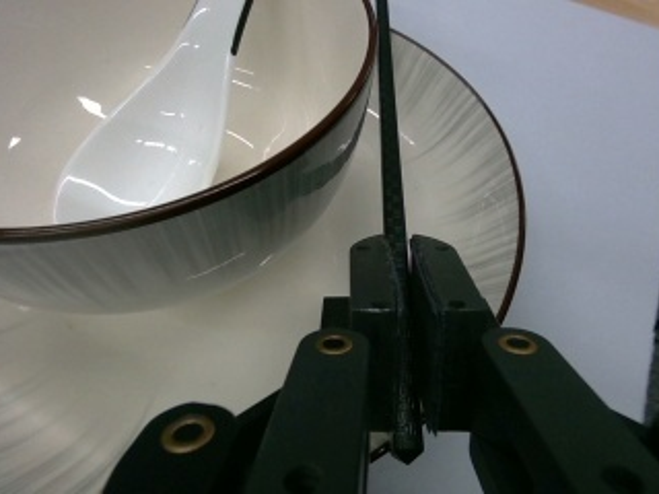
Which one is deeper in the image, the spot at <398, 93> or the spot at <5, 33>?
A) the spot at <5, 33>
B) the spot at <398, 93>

B) the spot at <398, 93>

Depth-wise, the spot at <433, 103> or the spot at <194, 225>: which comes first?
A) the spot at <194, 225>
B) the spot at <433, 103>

A) the spot at <194, 225>

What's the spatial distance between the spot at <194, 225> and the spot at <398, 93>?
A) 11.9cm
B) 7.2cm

A) 11.9cm

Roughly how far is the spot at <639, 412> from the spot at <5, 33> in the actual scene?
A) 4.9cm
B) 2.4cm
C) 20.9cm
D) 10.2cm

C) 20.9cm

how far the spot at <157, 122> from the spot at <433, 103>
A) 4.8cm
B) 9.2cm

B) 9.2cm

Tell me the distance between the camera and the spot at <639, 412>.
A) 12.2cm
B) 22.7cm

A) 12.2cm

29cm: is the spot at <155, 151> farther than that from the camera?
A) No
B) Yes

A) No

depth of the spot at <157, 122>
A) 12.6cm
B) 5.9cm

A) 12.6cm

